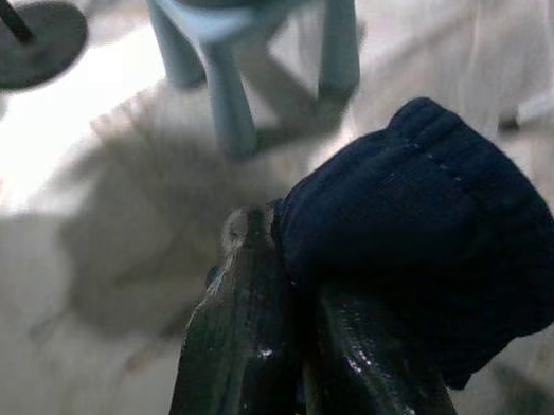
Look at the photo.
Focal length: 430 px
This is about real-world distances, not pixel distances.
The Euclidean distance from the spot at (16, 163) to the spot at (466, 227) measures ninety-four centimetres.
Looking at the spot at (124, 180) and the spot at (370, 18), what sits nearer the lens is the spot at (124, 180).
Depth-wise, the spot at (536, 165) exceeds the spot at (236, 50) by fifteen centimetres.
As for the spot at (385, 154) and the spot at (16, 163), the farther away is the spot at (16, 163).
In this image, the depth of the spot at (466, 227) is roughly seven centimetres.
